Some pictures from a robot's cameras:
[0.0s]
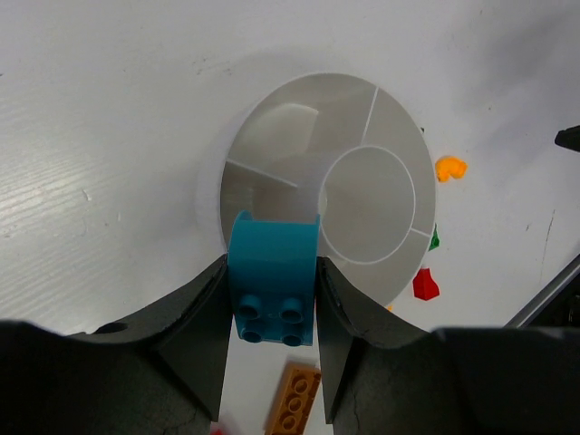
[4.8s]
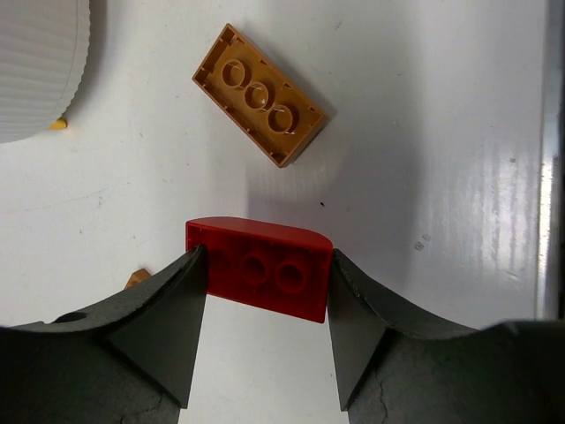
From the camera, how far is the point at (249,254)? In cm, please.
It's about 13.6 cm away.
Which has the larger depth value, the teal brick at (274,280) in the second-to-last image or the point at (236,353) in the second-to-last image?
Probably the point at (236,353) in the second-to-last image.
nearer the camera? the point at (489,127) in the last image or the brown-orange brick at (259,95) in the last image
The point at (489,127) in the last image sits closer.
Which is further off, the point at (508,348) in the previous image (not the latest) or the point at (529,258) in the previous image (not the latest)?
Looks like the point at (529,258) in the previous image (not the latest).
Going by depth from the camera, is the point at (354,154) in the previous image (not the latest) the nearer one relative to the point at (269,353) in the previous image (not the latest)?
Yep.
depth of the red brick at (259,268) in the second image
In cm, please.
Depth: 14.1 cm.
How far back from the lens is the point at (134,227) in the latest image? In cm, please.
Estimated at 21.7 cm.
